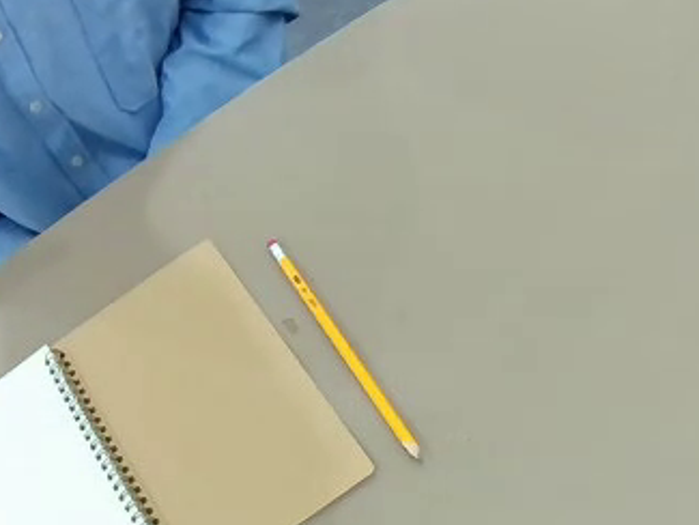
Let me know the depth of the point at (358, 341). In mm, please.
509
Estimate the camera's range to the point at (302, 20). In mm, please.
1833
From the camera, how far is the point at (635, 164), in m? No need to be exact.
0.54
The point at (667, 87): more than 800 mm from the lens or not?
No.
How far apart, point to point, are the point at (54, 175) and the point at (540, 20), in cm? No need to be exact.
42
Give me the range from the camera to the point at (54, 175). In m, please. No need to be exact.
0.61
